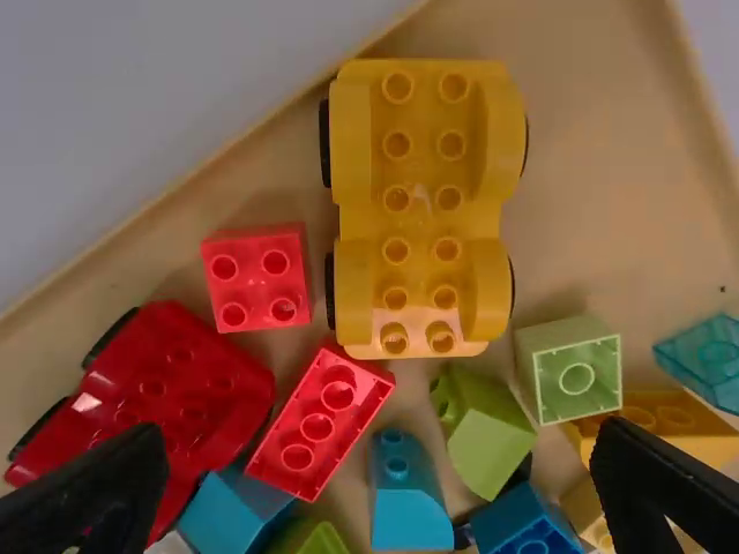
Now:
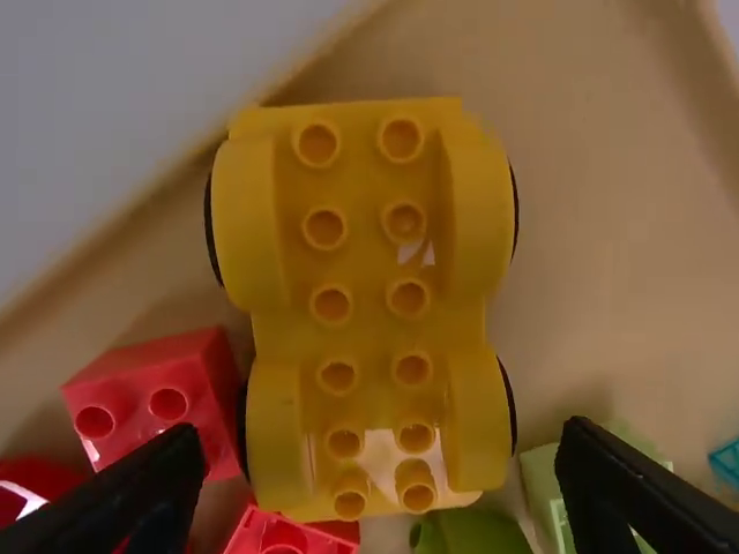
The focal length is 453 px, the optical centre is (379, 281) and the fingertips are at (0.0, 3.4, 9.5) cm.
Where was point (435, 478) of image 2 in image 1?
[454, 333]
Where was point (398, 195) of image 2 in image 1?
[449, 126]
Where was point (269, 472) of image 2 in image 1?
[346, 313]
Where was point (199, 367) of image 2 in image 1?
[296, 242]
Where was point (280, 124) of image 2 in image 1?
[374, 70]
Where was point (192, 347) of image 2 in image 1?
[292, 228]
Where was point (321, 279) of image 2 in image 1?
[391, 181]
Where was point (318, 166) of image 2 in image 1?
[397, 102]
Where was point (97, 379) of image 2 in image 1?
[228, 238]
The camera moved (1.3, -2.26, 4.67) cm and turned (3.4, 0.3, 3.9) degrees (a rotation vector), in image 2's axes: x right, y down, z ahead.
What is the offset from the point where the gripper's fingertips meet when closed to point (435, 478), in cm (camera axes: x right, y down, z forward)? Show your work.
In image 1: (454, 333)
Lens distortion: small
Corrected for the turn = (454, 333) rotated by (-3.4, -0.3, -3.9) degrees = (456, 355)
Shift in y = 355 - 478 = -123 px
Pixels from centre = 355 - 281 = 74 px
Depth = (focal length × move down - pixels from centre × move ahead) / shift = (453 × (-2.26) - 74 × 4.67) / (-123) = (-1023.78 - 345.58) / (-123) = -1369.36 / (-123) = 11.1 cm
Right of the camera = (x - centre x) × depth / focal length = (435 - 379) × 11.1 / 453 = 1.4 cm
Down from the camera = (y - centre y) × depth / focal length = (478 - 281) × 11.1 / 453 = 4.8 cm
From the fingertips = (right, down, depth) - fingertips = (1.4, 4.8, 11.1) - (0.0, 3.4, 9.5) = (1.4, 1.4, 1.6) cm
Between the fingers? no
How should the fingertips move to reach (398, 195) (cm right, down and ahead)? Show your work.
In image 1: (449, 126)
Lens distortion: small
Corrected for the turn = (449, 126) rotated by (-3.4, -0.3, -3.9) degrees = (436, 151)
Shift in y = 151 - 195 = -44 px
Pixels from centre = 151 - 281 = -130 px
Depth = (focal length × move down - pixels from centre × move ahead) / shift = (453 × (-2.26) - (-130) × 4.67) / (-44) = (-1023.78 - (-607.1)) / (-44) = -416.68 / (-44) = 9.5 cm
Right of the camera = (x - centre x) × depth / focal length = (398 - 379) × 9.5 / 453 = 0.4 cm
Down from the camera = (y - centre y) × depth / focal length = (195 - 281) × 9.5 / 453 = -1.8 cm
From the fingertips = (right, down, depth) - fingertips = (0.4, -1.8, 9.5) - (0.0, 3.4, 9.5) = (0.4, -5.2, 0.0) cm
Between the fingers? no
